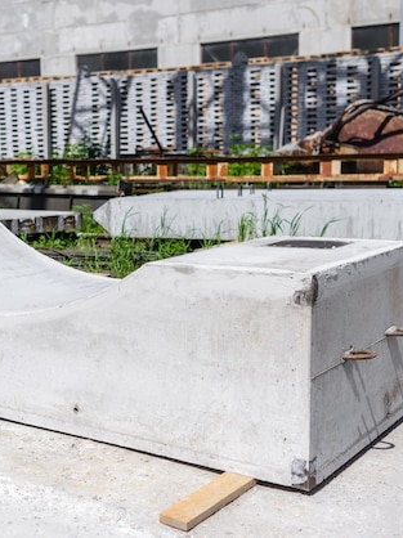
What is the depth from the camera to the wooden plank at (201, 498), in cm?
365.6
